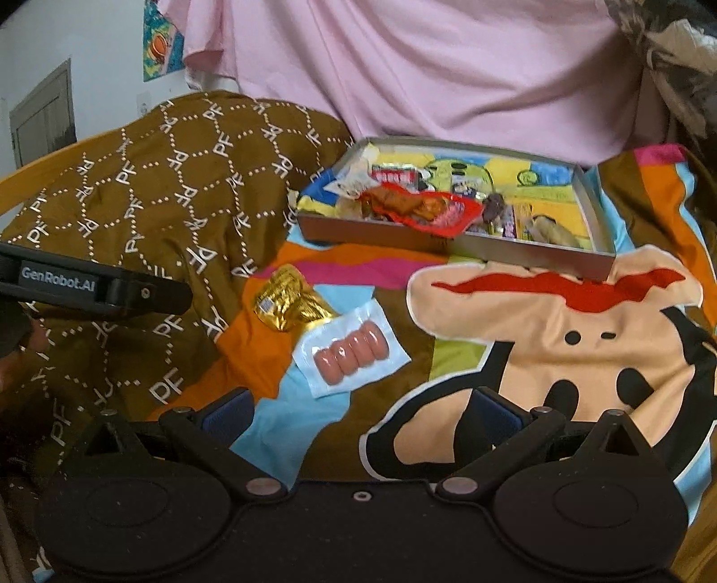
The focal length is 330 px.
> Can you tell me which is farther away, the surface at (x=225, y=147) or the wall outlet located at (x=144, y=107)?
The wall outlet located at (x=144, y=107)
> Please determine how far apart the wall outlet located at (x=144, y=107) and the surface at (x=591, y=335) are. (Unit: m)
1.046 m
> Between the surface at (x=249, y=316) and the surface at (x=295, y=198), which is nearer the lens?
The surface at (x=249, y=316)
